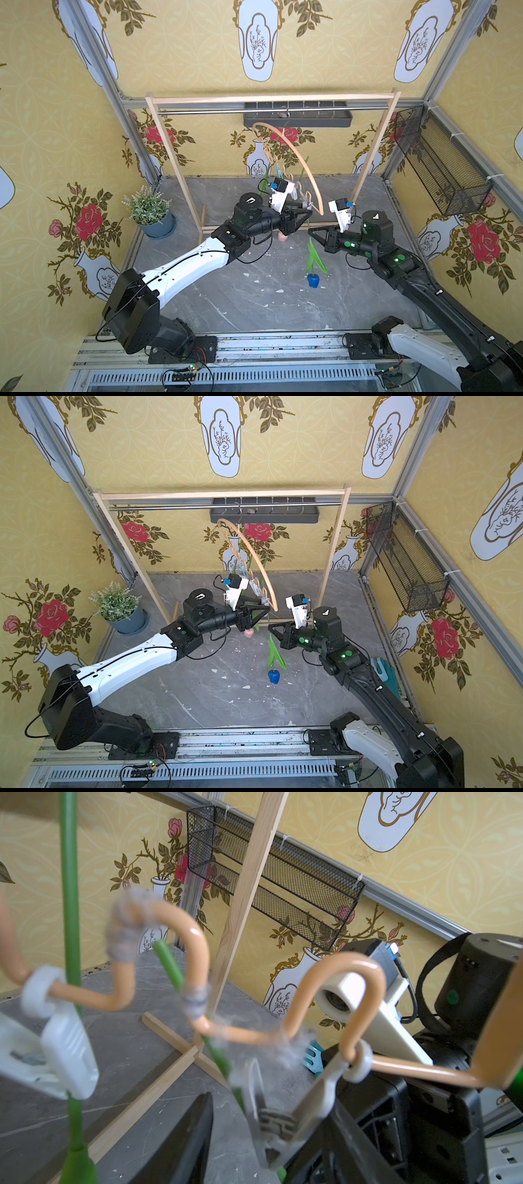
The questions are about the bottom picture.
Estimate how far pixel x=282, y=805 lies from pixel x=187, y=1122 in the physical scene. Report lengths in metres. 0.28 m
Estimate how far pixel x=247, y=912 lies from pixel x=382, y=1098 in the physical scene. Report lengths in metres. 0.24 m
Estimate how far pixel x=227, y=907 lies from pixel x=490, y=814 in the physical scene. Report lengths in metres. 0.61 m
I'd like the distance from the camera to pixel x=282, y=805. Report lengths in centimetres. 23 cm
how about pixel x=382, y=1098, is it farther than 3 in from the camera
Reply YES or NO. YES
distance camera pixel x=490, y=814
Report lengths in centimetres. 40 cm
